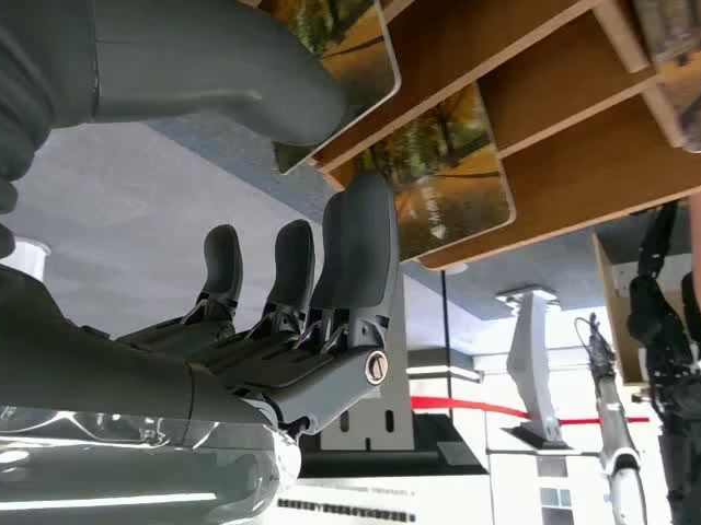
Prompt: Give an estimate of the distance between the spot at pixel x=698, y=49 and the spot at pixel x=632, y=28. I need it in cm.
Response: 1.4

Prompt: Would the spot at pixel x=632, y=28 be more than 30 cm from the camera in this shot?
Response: No

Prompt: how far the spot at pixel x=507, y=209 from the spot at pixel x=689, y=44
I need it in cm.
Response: 5.3

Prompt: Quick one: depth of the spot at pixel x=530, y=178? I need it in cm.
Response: 15.6

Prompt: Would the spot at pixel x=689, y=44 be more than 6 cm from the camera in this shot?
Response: Yes

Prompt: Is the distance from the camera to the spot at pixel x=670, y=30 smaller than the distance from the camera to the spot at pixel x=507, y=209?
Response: Yes

